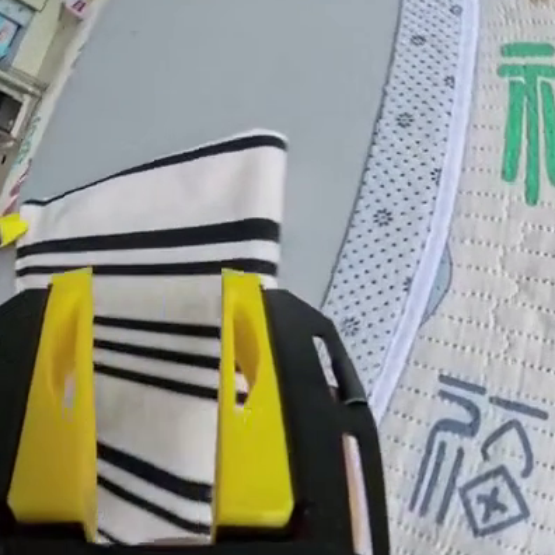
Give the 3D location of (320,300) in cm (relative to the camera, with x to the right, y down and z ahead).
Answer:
(2.9, 1.5, 26.9)

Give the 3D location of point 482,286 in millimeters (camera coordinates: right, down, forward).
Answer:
(129, 5, 238)

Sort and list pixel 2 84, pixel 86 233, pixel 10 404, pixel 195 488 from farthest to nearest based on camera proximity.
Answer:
1. pixel 2 84
2. pixel 86 233
3. pixel 195 488
4. pixel 10 404

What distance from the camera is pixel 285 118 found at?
0.31 metres

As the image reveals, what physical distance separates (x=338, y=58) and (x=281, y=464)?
31.3 cm

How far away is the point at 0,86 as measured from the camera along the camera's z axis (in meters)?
1.86

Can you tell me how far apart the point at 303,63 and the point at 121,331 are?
280mm

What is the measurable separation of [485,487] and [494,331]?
89 mm

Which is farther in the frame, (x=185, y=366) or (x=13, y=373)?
(x=185, y=366)

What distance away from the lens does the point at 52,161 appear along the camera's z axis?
48.0 cm

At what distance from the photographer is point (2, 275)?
0.46m

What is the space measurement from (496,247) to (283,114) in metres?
0.19

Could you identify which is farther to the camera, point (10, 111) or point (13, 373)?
point (10, 111)

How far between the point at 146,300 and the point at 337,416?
27.4 centimetres

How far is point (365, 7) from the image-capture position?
29.9 cm

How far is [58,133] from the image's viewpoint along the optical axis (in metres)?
0.49

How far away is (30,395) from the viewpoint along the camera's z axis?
0.220 ft

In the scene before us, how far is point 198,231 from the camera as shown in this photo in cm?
31.6

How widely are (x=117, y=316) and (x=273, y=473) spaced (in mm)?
304

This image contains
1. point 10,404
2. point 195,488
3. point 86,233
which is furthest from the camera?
point 86,233

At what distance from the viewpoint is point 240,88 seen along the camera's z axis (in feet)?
1.12

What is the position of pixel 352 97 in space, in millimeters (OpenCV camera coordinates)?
(61, -132, 285)

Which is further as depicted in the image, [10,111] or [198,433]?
[10,111]
